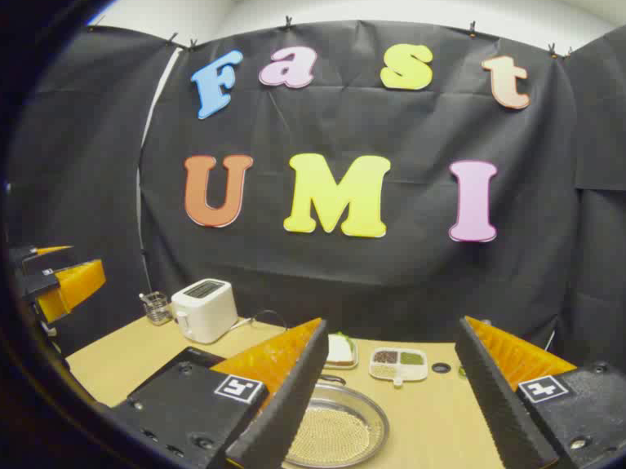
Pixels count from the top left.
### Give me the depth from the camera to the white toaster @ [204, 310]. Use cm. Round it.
Estimated at 72cm.

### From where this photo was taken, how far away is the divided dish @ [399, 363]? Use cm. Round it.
It's roughly 62cm from the lens.

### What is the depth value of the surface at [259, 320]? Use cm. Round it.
About 91cm.

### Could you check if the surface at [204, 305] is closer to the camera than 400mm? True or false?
False

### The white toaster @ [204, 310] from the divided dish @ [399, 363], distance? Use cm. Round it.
Close to 58cm.

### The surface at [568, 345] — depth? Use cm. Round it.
Roughly 52cm from the viewpoint.

